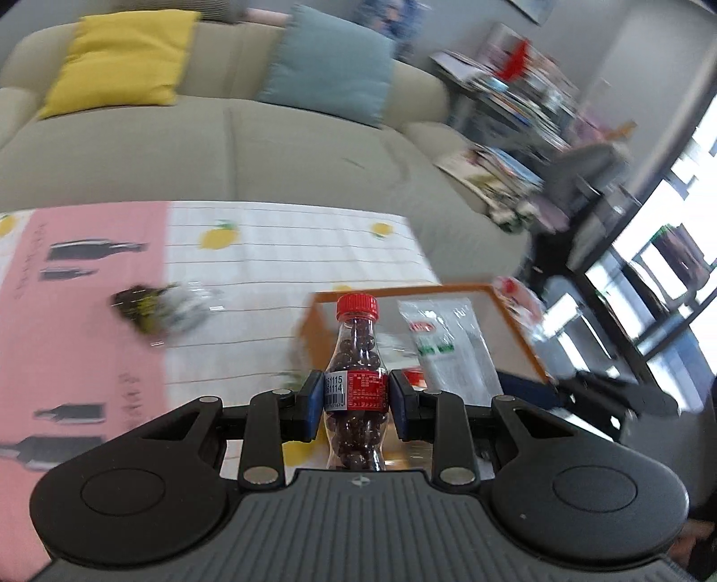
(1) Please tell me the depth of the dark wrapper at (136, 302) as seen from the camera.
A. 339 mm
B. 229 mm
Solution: A. 339 mm
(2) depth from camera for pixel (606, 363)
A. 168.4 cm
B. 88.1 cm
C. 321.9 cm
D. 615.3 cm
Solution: A. 168.4 cm
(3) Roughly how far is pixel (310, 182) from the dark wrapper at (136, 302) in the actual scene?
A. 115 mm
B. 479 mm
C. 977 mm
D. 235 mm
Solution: B. 479 mm
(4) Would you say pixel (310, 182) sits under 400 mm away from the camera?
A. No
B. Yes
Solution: A. No
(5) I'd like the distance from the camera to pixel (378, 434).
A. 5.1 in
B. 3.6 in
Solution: A. 5.1 in
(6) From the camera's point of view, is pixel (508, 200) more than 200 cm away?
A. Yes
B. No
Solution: B. No
